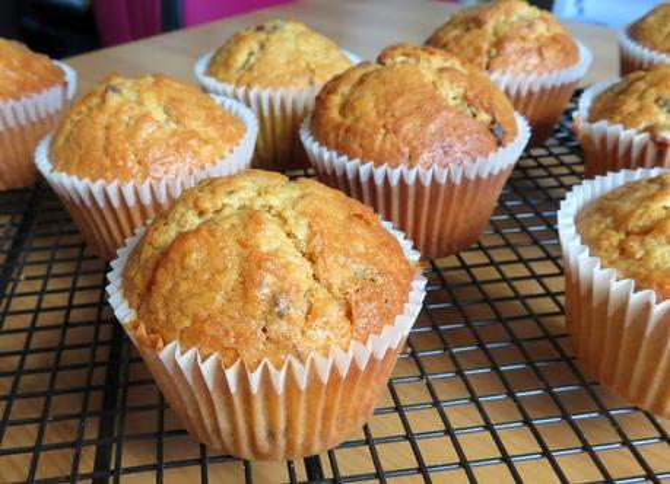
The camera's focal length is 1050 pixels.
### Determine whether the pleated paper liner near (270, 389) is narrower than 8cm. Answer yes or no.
yes

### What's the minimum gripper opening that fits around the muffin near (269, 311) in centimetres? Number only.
6.7

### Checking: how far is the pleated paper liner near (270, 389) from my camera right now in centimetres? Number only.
22.9

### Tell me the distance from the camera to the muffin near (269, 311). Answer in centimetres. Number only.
23.1

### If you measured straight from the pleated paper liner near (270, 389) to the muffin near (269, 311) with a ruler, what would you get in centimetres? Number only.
1.7

